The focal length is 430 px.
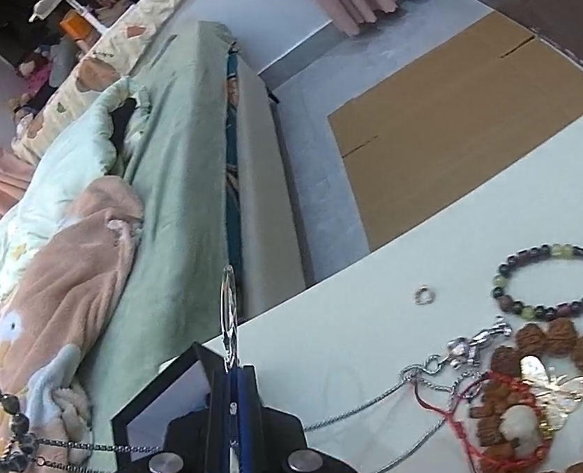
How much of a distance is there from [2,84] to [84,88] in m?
0.934

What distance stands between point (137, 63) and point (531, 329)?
5.739ft

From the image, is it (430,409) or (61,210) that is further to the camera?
(61,210)

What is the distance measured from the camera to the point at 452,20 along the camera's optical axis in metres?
1.235

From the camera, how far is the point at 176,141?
0.779 metres

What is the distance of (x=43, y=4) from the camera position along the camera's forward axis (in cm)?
141.3

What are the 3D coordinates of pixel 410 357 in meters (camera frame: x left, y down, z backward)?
(-0.076, 0.073, -0.253)

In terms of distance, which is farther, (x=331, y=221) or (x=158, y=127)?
(x=331, y=221)

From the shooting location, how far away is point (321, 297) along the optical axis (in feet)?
1.076

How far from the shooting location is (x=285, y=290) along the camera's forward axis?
762mm

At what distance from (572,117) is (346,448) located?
873 millimetres

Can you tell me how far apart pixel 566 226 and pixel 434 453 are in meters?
0.156

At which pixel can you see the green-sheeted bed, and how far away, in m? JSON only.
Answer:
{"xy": [179, 180], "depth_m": 0.682}

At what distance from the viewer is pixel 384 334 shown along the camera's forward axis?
0.902 feet

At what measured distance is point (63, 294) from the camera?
554mm

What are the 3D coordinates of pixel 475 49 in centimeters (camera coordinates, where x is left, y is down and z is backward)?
(-54.9, -54.5, -108.5)

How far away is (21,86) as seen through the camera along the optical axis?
215.1 cm

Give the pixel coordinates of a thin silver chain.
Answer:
[82, 448]

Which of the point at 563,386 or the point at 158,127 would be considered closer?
the point at 563,386
